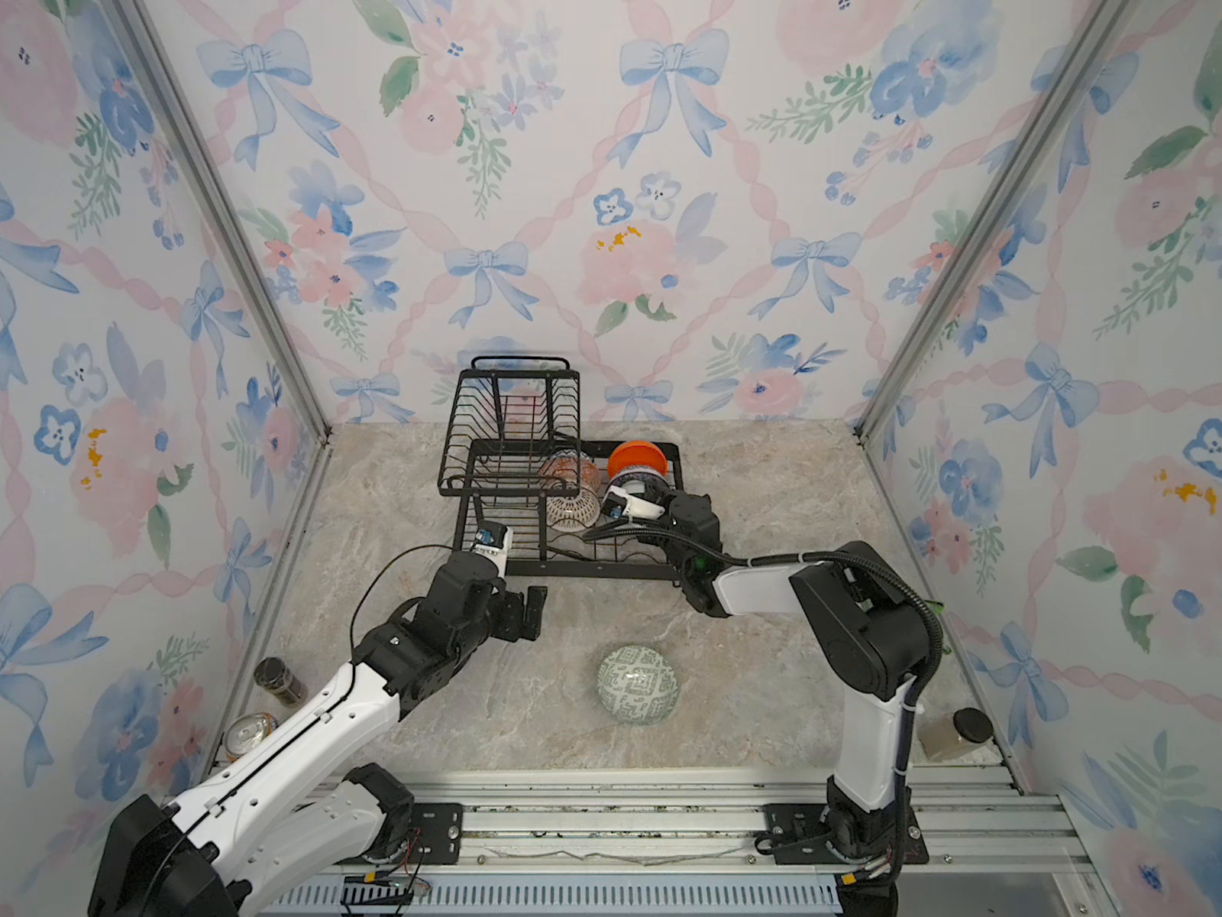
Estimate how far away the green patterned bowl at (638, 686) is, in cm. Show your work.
Endpoints: (610, 658), (665, 713)
Physical size ≈ 11.1 cm
Size in pixels = √((665 − 610)² + (713 − 658)²) = 78 px
Focal length ≈ 570 px
Depth = focal length × physical size ÷ size in pixels = 570 × 11.1 ÷ 78 = 81.1 cm
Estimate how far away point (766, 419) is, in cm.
126.2
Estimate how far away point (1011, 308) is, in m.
0.889
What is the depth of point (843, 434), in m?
1.237
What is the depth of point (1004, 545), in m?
0.890
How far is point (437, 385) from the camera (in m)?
1.180
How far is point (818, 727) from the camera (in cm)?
84.4
